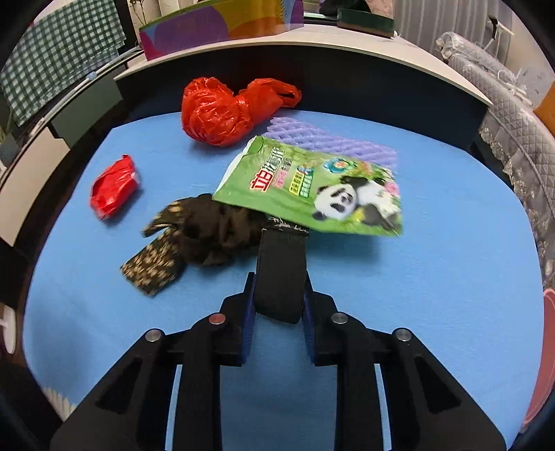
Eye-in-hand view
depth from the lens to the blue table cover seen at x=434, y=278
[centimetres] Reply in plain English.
Approximately 12.9 centimetres.
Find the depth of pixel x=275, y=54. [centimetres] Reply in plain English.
About 18.1 centimetres from the camera.
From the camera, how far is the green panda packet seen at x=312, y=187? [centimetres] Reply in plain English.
Estimated at 14.1 centimetres.
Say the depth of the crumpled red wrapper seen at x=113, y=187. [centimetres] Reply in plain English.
Its depth is about 16.8 centimetres.
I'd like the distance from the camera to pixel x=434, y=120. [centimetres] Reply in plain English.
Close to 18.1 centimetres.
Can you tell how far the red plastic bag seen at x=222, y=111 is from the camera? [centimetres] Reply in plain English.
The depth is 18.3 centimetres.
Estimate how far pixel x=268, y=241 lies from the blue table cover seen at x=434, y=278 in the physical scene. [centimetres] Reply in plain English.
roughly 13.1 centimetres
